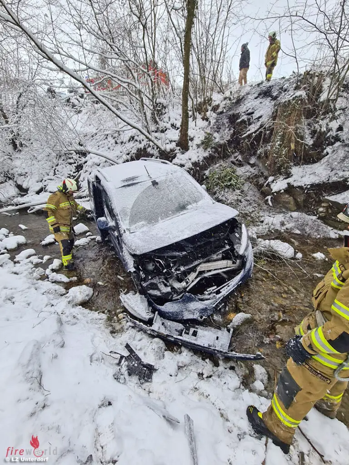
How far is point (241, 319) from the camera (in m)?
2.791
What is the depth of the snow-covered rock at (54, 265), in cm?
423.0
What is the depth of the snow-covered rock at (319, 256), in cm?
397.7
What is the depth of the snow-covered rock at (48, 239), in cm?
516.8
